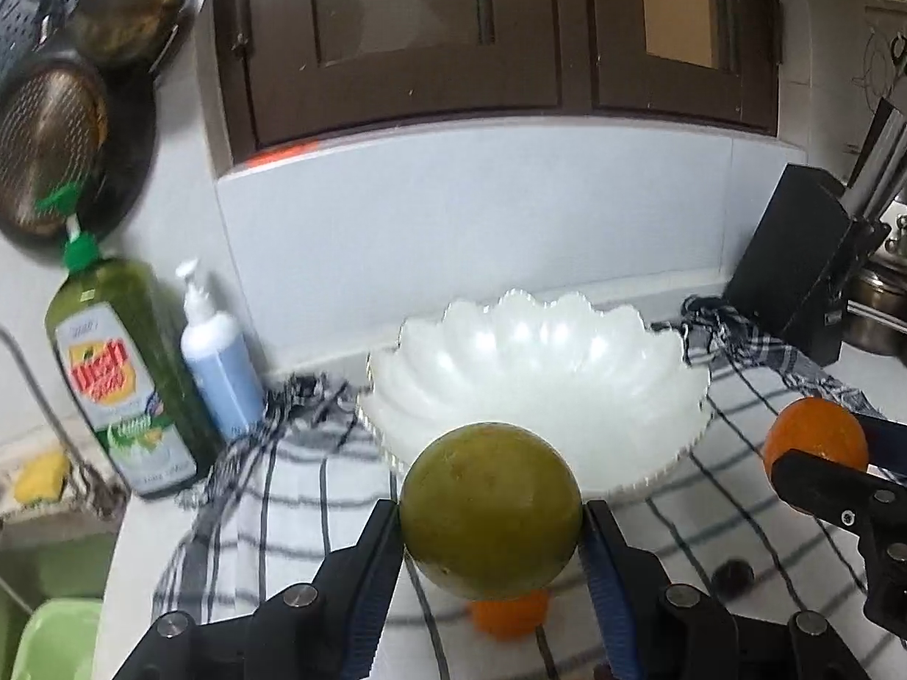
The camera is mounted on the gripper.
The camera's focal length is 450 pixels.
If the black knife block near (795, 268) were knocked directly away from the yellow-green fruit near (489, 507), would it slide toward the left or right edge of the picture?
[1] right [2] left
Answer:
1
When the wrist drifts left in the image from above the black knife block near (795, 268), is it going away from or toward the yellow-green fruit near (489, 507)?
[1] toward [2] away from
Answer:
1
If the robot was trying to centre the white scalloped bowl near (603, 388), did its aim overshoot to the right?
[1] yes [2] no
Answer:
2
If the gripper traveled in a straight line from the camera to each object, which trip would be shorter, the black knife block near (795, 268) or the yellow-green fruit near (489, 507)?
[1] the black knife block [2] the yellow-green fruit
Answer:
2
